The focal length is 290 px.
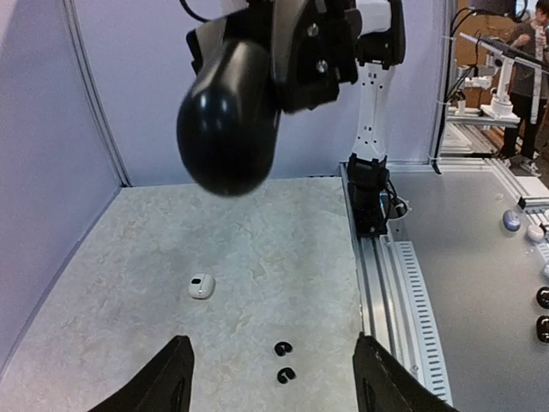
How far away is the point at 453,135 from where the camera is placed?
3.104 ft

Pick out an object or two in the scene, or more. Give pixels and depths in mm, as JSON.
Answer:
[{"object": "case", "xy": [202, 287], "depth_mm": 519}]

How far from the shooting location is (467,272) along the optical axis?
0.48 m

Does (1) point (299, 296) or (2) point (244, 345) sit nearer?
(2) point (244, 345)

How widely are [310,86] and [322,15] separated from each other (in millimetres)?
52

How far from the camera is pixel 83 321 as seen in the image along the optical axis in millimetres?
485

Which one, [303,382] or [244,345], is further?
[244,345]

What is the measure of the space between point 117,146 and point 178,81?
1.095 ft

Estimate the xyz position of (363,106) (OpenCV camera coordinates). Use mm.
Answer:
(174, -182, 520)

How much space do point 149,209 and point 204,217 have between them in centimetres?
18.8

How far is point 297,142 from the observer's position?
0.83 meters

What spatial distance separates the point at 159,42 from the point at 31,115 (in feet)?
1.29

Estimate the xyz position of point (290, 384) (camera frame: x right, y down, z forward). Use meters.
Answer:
(0.027, 0.271, 0.376)

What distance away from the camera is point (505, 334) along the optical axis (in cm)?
35.9

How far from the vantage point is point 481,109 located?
1076 mm

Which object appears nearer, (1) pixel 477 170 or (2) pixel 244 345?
(2) pixel 244 345

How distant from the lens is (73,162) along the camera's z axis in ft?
2.32

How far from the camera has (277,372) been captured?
39.4 centimetres
